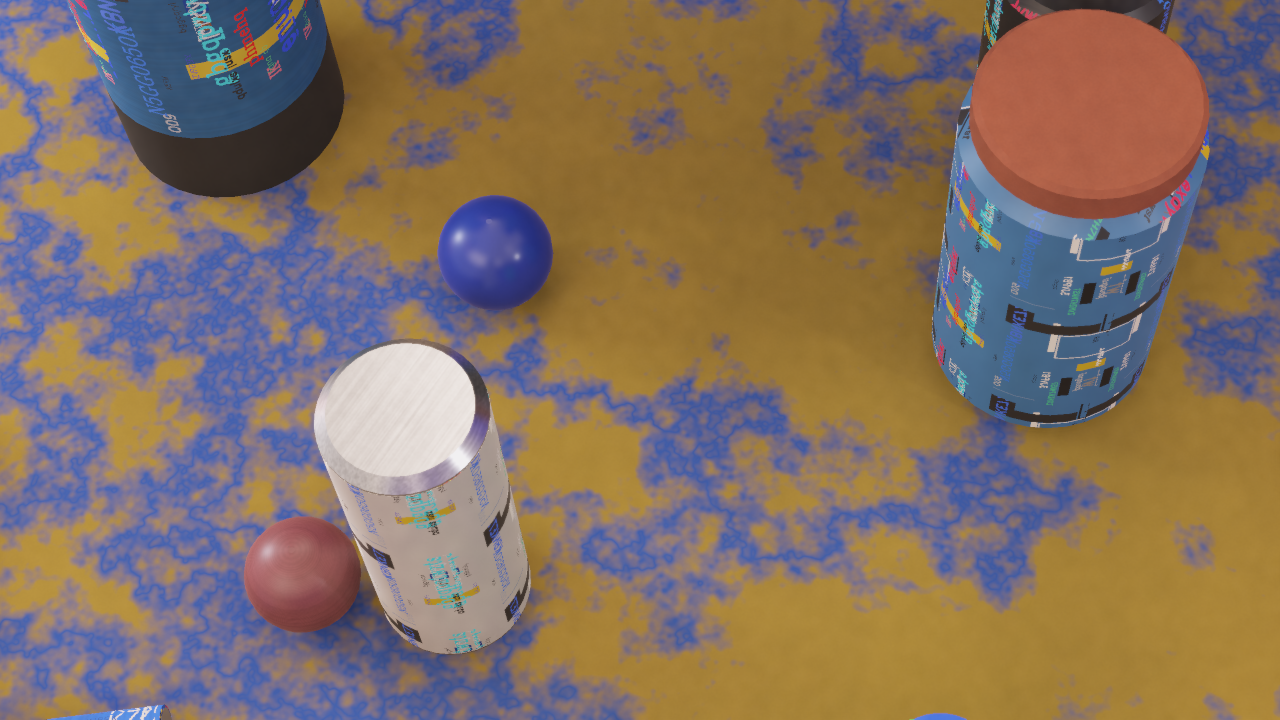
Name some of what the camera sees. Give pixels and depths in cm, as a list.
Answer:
- ball (495, 252): 77.7 cm
- can (426, 493): 63.2 cm

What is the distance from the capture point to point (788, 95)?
0.853 m

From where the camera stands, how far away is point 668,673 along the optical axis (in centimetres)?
73.6

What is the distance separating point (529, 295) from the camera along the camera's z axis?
2.601 ft

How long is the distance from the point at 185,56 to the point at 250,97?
37mm

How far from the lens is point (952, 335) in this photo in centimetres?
75.4

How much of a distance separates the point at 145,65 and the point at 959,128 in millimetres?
295

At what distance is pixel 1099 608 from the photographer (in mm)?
740

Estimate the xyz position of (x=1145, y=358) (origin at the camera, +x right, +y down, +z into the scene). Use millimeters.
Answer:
(180, -1, 764)

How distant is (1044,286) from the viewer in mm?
687

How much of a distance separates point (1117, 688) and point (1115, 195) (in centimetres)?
18.0

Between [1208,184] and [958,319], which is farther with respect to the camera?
[1208,184]

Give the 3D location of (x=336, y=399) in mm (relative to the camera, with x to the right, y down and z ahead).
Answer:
(-91, 12, 642)

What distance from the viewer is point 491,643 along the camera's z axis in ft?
2.429

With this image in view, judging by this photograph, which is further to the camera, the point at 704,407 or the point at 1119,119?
the point at 704,407

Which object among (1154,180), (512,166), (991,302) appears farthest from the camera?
(512,166)

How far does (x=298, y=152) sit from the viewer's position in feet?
2.748

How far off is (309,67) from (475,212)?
9.1cm
